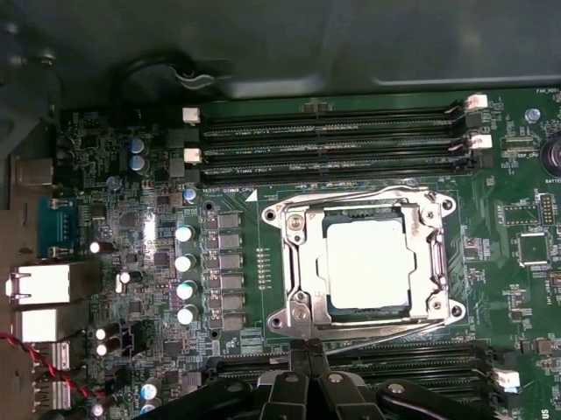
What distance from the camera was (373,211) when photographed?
0.178 meters

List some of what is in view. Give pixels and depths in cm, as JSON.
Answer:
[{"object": "cpu cover", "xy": [427, 262], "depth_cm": 17.6}]

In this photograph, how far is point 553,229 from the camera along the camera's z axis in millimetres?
185

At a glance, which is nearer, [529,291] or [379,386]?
[379,386]

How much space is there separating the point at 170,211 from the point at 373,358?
129 mm

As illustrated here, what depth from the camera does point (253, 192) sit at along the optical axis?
7.22 inches

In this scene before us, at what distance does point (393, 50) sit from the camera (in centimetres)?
15.1

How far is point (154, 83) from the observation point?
16.7cm

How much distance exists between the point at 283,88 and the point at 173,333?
14.0 centimetres

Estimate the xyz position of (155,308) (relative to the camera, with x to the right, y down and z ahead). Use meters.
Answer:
(-0.064, 0.048, 0.179)

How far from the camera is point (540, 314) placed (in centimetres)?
18.1

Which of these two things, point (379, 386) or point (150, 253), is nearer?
point (379, 386)

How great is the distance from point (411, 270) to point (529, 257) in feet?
0.220

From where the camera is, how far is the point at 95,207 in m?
0.181

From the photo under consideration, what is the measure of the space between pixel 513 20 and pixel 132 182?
0.186 meters

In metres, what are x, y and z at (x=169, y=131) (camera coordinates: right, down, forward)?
(-0.059, -0.044, 0.185)

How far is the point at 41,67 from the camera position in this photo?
13.7 centimetres
